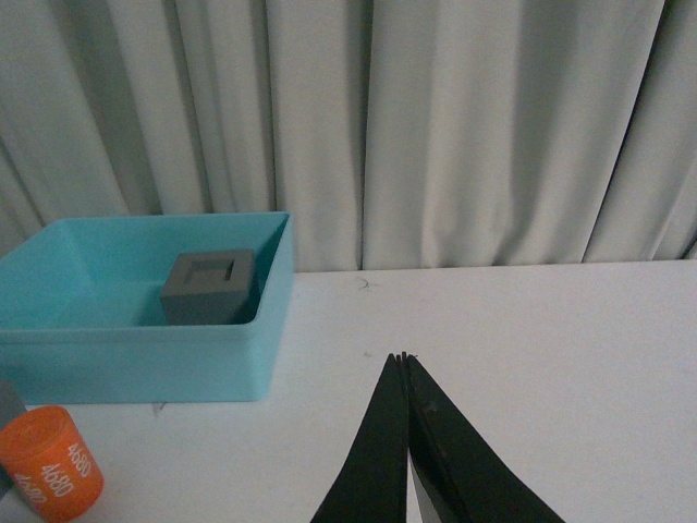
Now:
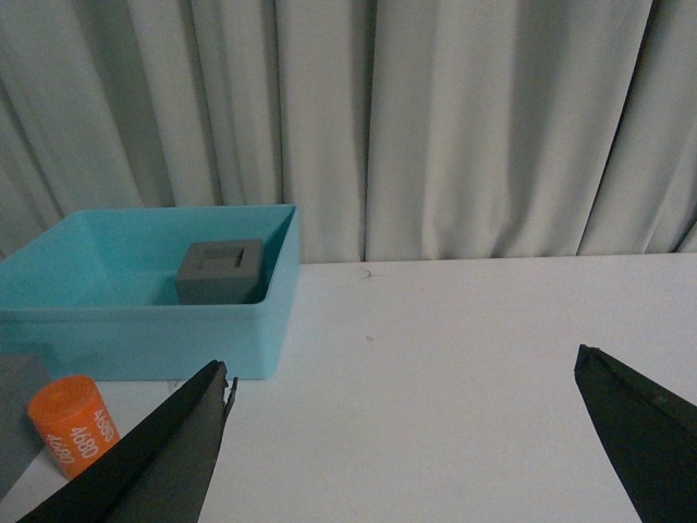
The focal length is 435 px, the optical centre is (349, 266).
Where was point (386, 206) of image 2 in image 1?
[383, 213]
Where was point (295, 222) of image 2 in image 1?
[288, 231]
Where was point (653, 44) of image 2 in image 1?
[666, 42]
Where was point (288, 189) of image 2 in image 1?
[280, 194]
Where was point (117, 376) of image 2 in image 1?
[98, 398]
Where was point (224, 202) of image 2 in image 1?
[214, 207]
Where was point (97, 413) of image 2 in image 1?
[71, 447]
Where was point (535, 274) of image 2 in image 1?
[539, 282]
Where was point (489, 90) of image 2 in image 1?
[492, 92]
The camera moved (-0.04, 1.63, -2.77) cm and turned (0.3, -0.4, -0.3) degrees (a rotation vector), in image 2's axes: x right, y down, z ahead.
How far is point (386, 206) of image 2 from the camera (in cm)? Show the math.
In image 1: (383, 213)
Lens distortion: small
Without the rotation = (383, 213) rotated by (-0.3, 0.4, 0.3) degrees = (386, 215)
Shift in y = 215 - 206 = 9 px, too small to triangulate
Depth: about 60.9 cm
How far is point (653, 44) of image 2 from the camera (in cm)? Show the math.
In image 1: (666, 42)
Lens distortion: small
Without the rotation = (666, 42) rotated by (-0.3, 0.4, 0.3) degrees = (671, 45)
Shift in x = 671 - 653 = 18 px
Pixels from centre = 671 - 349 = 322 px
Depth = (focal length * move right - pixels from centre * move ahead) / shift = (435 * (-0.04) - 322 * (-2.77)) / 18 = (-17.4 - (-891.94)) / 18 = 874.54 / 18 = 48.6 cm
